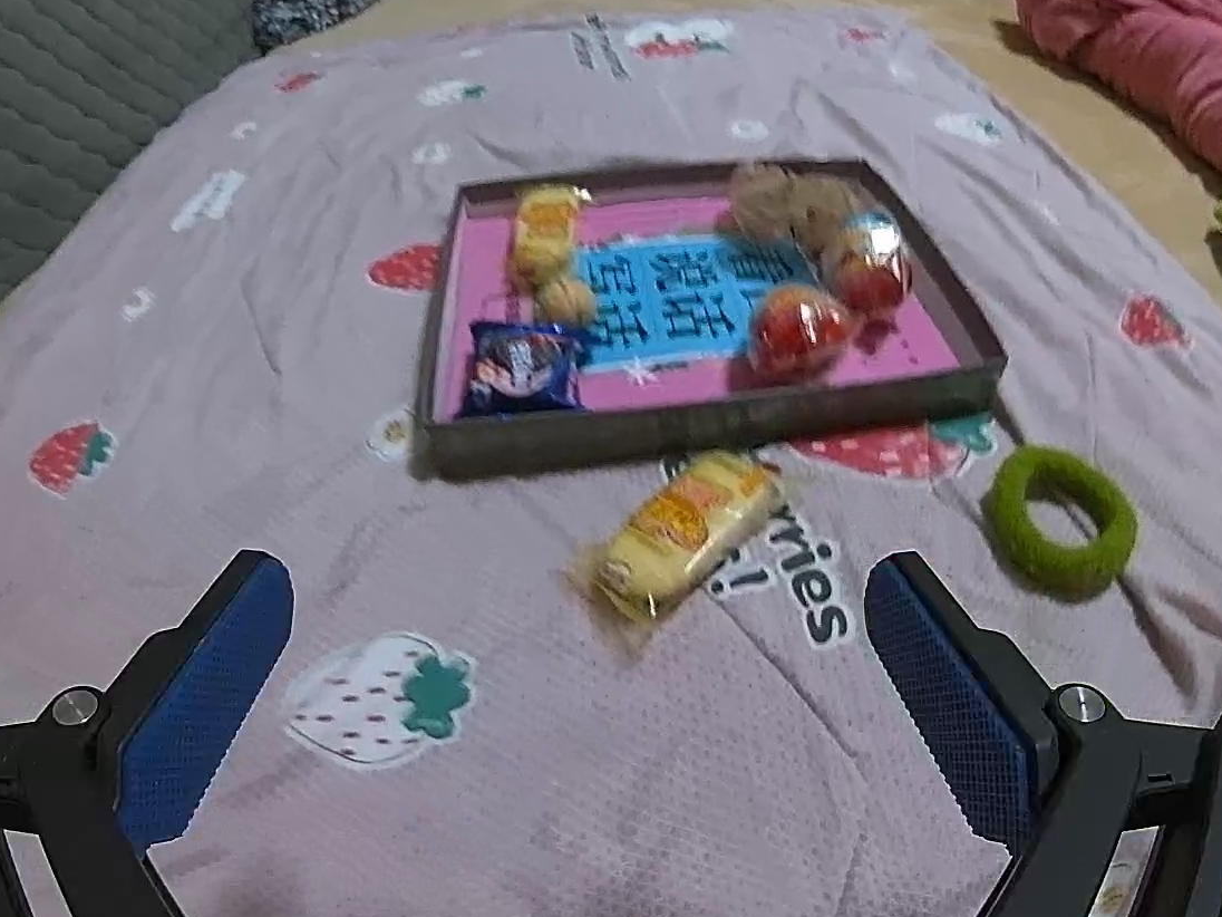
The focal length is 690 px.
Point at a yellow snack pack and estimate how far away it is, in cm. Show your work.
Location: (679, 537)
Opposite edges: (650, 497), (717, 564)
Span in pixels = sqrt((717 - 650)^2 + (564 - 497)^2) = 95 px
True span: about 3.9 cm
Depth = focal length * true span / span in pixels = 690 * 3.9 / 95 = 28.3 cm
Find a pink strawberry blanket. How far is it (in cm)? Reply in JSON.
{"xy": [468, 819], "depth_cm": 19.8}
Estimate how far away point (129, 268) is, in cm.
47.5
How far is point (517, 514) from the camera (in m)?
0.31
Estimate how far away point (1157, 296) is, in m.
0.38
